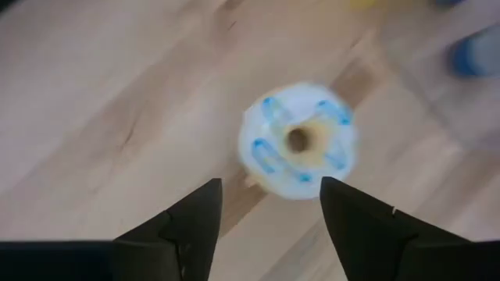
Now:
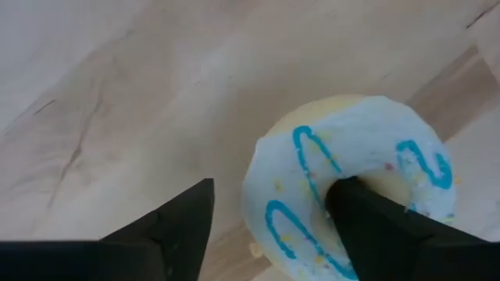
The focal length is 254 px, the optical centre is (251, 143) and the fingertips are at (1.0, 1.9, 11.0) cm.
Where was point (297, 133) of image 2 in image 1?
[266, 101]
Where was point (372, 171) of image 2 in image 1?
[308, 118]
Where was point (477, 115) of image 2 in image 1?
[367, 94]
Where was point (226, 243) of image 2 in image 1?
[230, 187]
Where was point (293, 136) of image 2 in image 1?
[264, 102]
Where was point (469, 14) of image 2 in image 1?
[349, 40]
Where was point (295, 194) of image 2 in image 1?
[269, 134]
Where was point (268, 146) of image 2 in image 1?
[251, 110]
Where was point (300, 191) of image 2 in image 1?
[271, 132]
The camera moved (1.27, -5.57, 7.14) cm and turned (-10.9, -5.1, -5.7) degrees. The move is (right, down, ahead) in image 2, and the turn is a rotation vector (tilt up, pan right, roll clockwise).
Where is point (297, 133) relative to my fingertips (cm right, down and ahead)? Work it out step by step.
Same point in image 1: (266, 101)
Lens distortion: small
With the camera's turn undone = (266, 101) rotated by (10.9, 5.1, 5.7) degrees = (297, 51)
Parallax in y = 51 − 133 = -82 px
Pixels from centre = 51 − 143 = -92 px
Depth = (focal length × move down − pixels from centre × move ahead) / parallax = (254 × (-5.57) − (-92) × 7.14) / (-82) = (-1414.78 − (-656.88)) / (-82) = -757.9 / (-82) = 9.2 cm
Right of the camera = (x − centre x) × depth / focal length = (297 − 251) × 9.2 / 254 = 1.7 cm
Down from the camera = (y − centre y) × depth / focal length = (133 − 143) × 9.2 / 254 = -0.4 cm
From the fingertips = (right, down, depth) − fingertips = (1.7, -0.4, 9.2) − (1.0, 1.9, 11.0) = (0.7, -2.3, -1.8) cm
Would the fingertips close on that exact spot? no
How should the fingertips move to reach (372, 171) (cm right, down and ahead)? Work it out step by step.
Same point in image 1: (308, 118)
Lens distortion: small
With the camera's turn undone = (308, 118) rotated by (10.9, 5.1, 5.7) degrees = (340, 74)
Parallax in y = 74 − 171 = -97 px
Pixels from centre = 74 − 143 = -69 px
Depth = (focal length × move down − pixels from centre × move ahead) / parallax = (254 × (-5.57) − (-69) × 7.14) / (-97) = (-1414.78 − (-492.66)) / (-97) = -922.12 / (-97) = 9.5 cm
Right of the camera = (x − centre x) × depth / focal length = (372 − 251) × 9.5 / 254 = 4.5 cm
Down from the camera = (y − centre y) × depth / focal length = (171 − 143) × 9.5 / 254 = 1.0 cm
From the fingertips = (right, down, depth) − fingertips = (4.5, 1.0, 9.5) − (1.0, 1.9, 11.0) = (3.5, -0.9, -1.5) cm
Would the fingertips close on that exact spot? maybe
